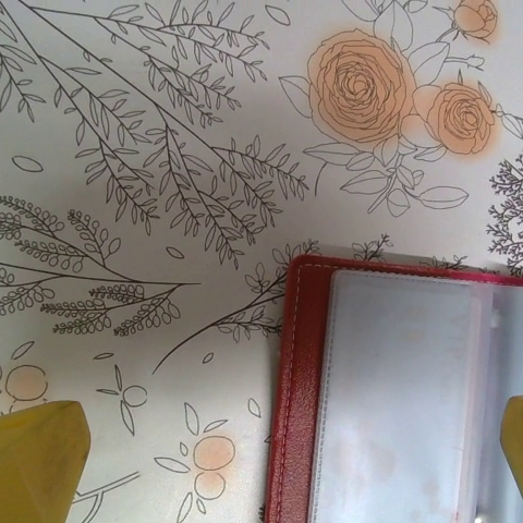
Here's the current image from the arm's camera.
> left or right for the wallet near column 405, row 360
Right!
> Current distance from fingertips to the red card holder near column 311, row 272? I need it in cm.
It's 5.1 centimetres.
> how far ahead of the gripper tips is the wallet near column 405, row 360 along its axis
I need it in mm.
It's 44 millimetres.
